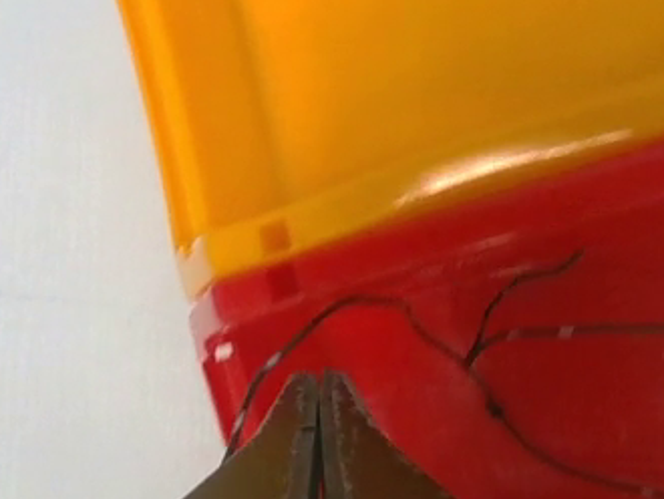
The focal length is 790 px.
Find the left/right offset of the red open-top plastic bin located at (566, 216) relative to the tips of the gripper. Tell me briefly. About 1.8 inches right, I think.
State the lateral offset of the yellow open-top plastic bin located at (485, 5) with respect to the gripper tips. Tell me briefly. 1.8 inches right or so.
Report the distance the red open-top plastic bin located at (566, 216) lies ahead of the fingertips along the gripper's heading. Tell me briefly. Still 0.8 inches.
